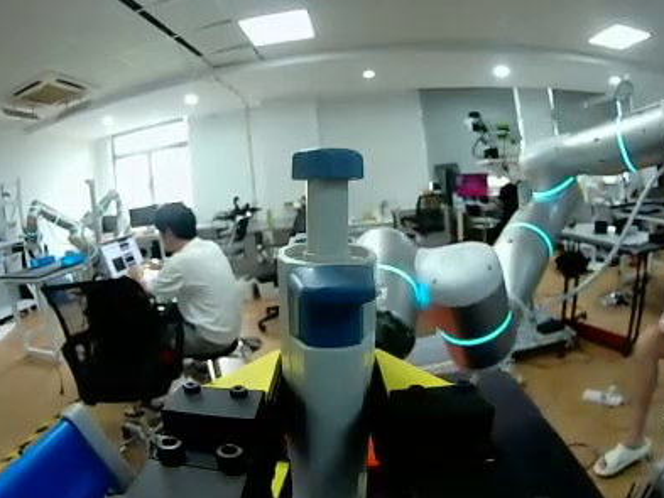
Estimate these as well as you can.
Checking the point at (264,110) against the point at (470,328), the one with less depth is the point at (470,328).
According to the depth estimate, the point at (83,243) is 2.26 metres from the camera.
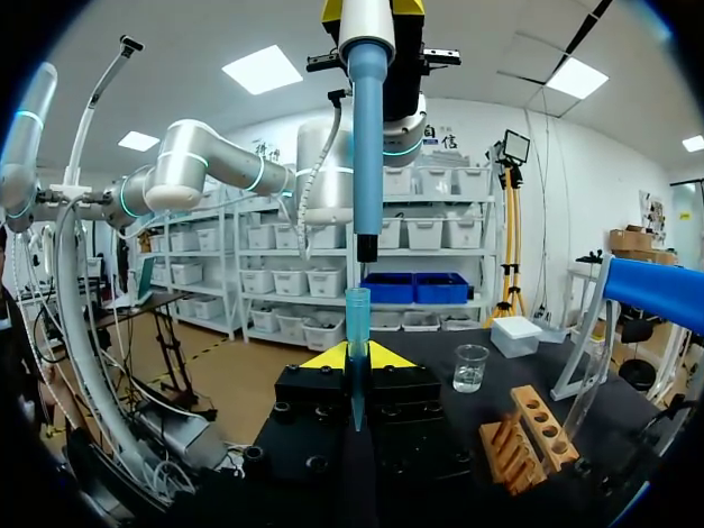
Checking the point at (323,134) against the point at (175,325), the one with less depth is the point at (323,134).
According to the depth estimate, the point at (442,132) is 2.08 metres from the camera.
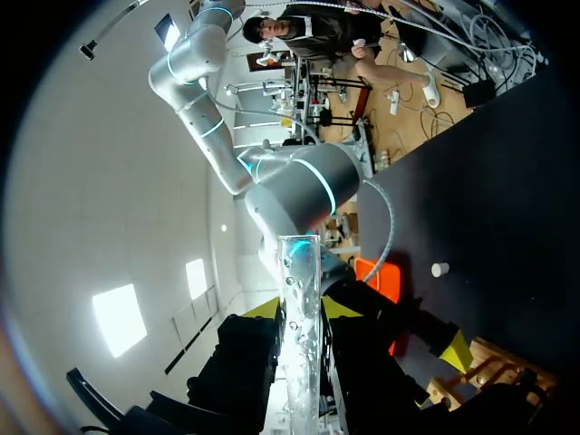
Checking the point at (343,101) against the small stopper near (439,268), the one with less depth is the small stopper near (439,268).
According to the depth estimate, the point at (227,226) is 4.59 metres from the camera.
